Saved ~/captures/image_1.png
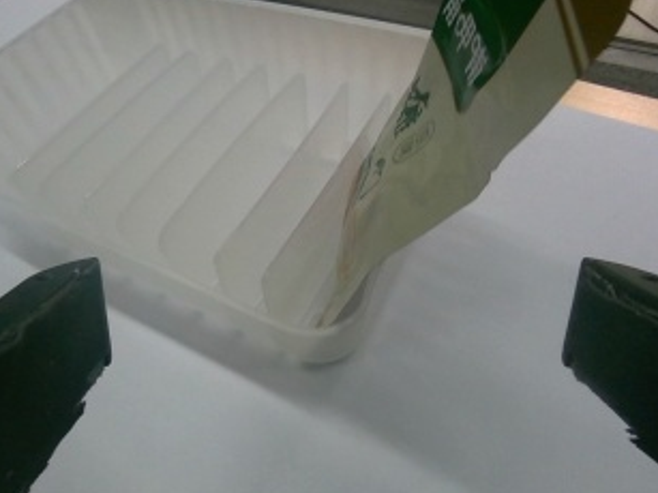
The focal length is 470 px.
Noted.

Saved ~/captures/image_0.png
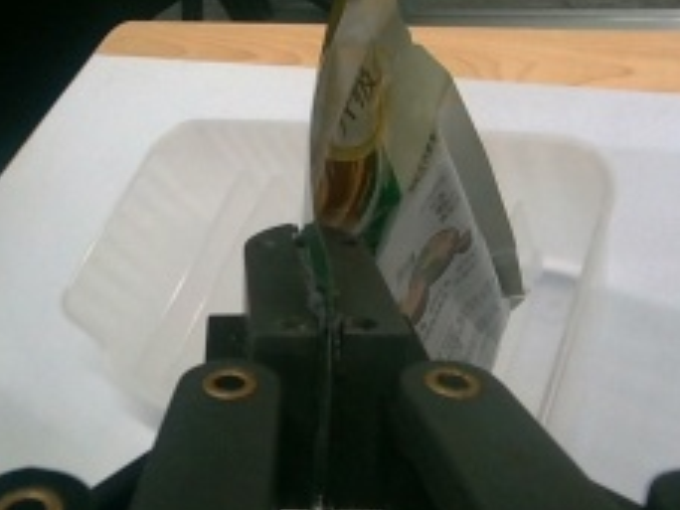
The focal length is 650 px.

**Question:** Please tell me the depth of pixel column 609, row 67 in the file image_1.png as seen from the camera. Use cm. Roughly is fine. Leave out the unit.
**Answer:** 137

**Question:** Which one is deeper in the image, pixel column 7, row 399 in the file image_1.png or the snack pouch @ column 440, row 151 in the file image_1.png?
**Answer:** snack pouch @ column 440, row 151 in the file image_1.png

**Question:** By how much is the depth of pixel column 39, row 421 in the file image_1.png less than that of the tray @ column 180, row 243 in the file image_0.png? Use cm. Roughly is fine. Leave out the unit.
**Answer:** 30

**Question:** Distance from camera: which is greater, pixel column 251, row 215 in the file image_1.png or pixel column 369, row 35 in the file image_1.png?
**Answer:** pixel column 369, row 35 in the file image_1.png

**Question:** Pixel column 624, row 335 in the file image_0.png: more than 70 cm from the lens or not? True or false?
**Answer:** false

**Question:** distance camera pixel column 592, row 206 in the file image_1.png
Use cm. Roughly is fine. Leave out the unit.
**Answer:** 27

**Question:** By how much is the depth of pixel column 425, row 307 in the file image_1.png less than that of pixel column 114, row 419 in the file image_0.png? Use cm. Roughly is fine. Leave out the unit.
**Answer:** 14

